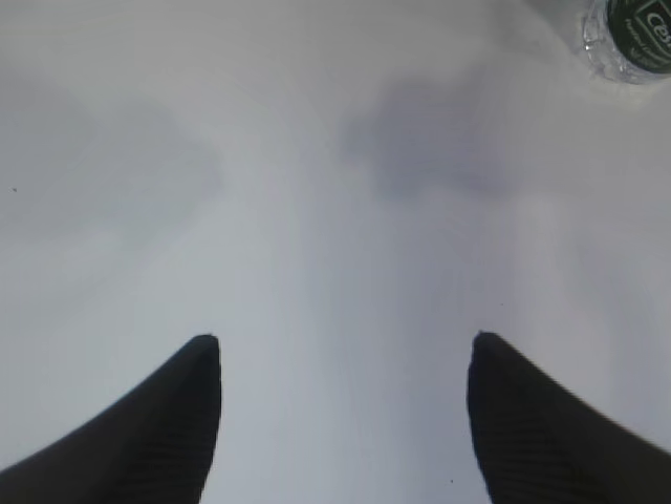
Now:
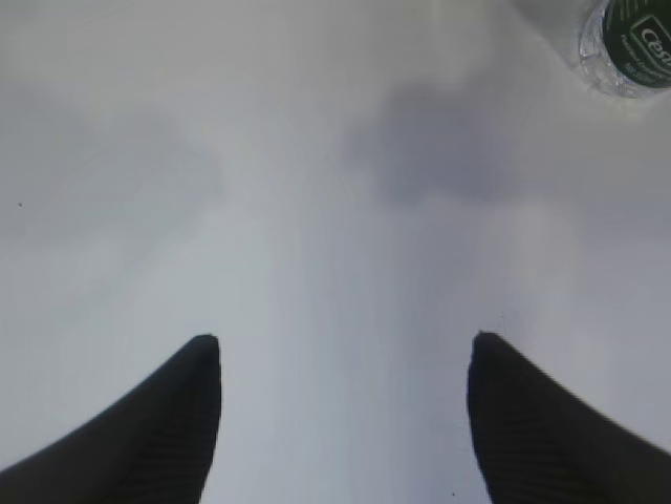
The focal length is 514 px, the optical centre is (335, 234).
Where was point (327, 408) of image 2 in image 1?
[328, 400]
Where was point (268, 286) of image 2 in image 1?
[268, 277]
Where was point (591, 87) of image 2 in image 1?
[595, 73]
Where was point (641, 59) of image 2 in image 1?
[645, 44]
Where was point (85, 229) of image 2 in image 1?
[82, 220]
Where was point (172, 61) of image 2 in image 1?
[168, 48]
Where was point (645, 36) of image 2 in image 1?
[650, 20]
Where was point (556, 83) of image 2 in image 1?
[559, 69]
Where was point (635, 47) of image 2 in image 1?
[640, 32]
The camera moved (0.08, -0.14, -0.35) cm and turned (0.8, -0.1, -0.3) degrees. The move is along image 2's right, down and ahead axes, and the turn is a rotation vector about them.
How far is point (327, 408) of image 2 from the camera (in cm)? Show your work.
Same point in image 1: (328, 400)
Lens distortion: small
Corrected for the turn = (328, 400) rotated by (-0.8, 0.1, 0.3) degrees = (328, 408)
Parallax in x = 328 - 327 = 1 px, too small to triangulate
Depth ≈ 28.1 cm
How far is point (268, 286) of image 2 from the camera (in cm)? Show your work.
Same point in image 1: (268, 277)
Lens distortion: small
Corrected for the turn = (268, 277) rotated by (-0.8, 0.1, 0.3) degrees = (269, 284)
Parallax in y = 284 - 286 = -2 px, too small to triangulate
Depth ≈ 27.9 cm
